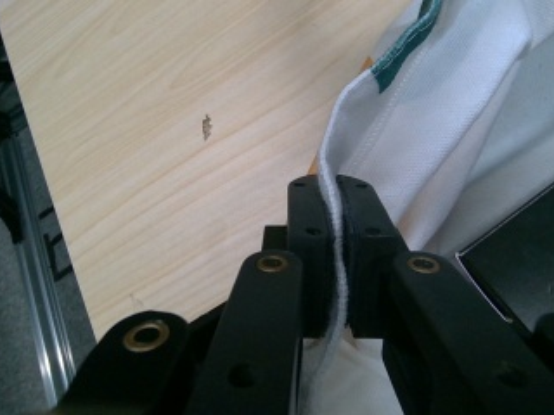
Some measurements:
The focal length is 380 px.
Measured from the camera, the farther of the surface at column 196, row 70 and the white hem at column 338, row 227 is the surface at column 196, row 70.
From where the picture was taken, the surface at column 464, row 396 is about 48 millimetres away.
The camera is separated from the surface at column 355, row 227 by 85 millimetres.
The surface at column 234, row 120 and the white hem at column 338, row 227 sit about 142 millimetres from each other.
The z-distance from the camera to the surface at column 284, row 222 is 194 millimetres.
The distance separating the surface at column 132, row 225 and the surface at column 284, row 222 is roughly 93 millimetres.
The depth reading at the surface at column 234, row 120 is 218 millimetres.
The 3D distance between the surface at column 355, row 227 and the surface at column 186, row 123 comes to 169 millimetres.
